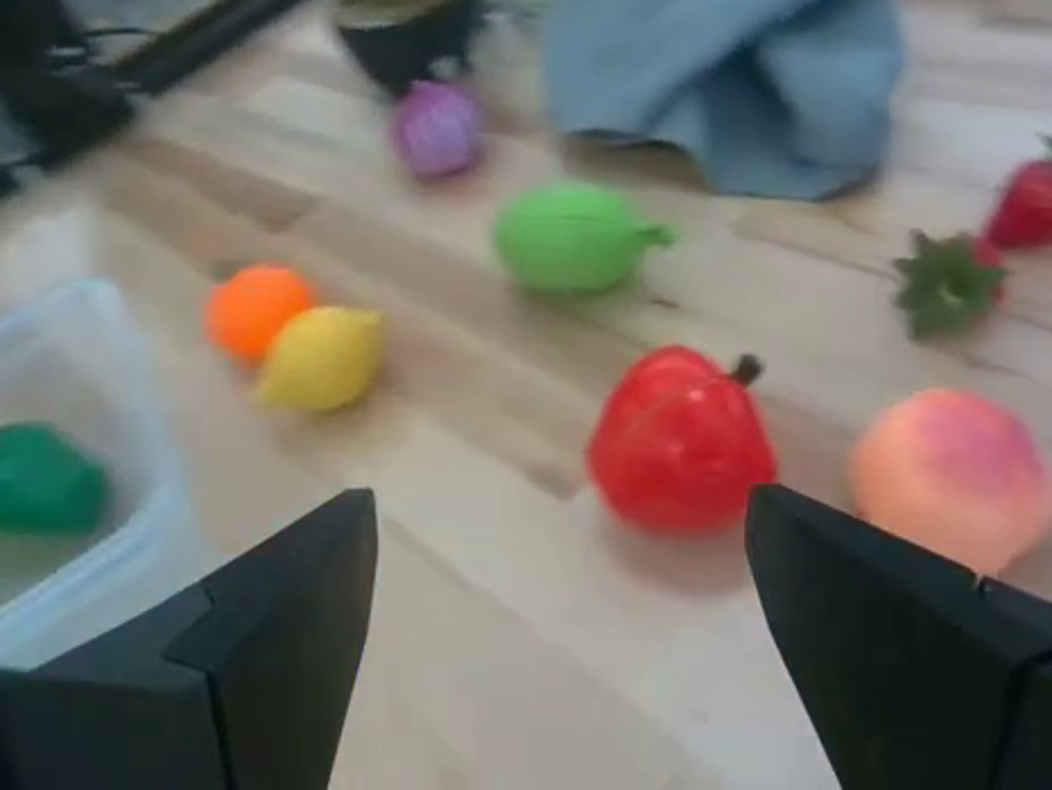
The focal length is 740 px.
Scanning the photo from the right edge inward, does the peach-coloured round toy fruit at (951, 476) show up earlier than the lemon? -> yes
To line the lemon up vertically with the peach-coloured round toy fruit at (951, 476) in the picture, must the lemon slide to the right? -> yes
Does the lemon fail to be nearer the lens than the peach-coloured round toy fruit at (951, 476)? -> yes
